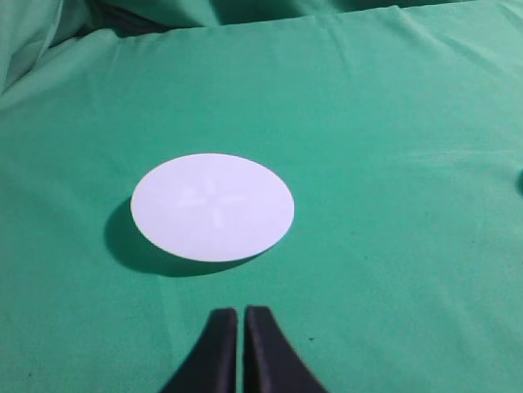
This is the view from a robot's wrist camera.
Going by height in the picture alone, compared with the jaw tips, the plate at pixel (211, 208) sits higher.
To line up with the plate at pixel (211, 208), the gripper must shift left.
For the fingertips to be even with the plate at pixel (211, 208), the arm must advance 22.5 centimetres.
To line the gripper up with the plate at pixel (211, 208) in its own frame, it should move 2.0 centimetres left and 4.5 centimetres down.
